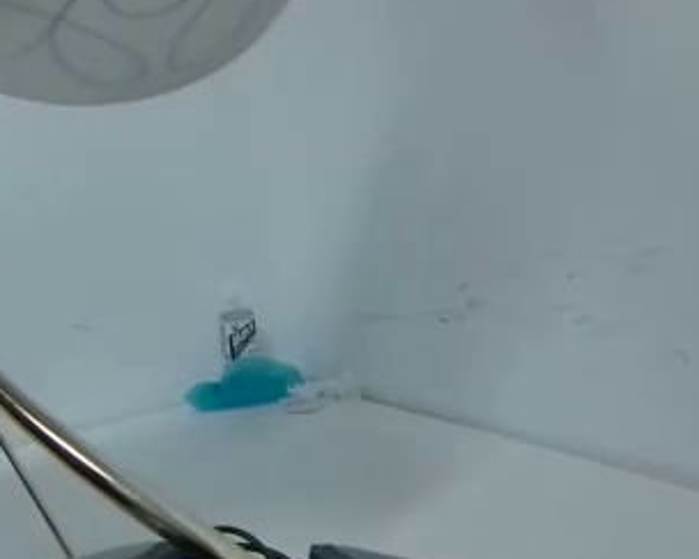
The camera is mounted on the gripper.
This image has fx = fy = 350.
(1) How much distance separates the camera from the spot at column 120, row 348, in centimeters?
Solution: 50.0 centimeters
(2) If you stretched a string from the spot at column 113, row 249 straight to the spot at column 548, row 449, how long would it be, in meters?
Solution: 0.669 meters
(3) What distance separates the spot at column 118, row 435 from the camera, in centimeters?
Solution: 40.1 centimeters
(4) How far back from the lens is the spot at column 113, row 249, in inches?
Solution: 20.3 inches
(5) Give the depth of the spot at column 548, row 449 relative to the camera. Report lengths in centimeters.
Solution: 31.2 centimeters
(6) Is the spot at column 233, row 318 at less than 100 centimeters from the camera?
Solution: Yes
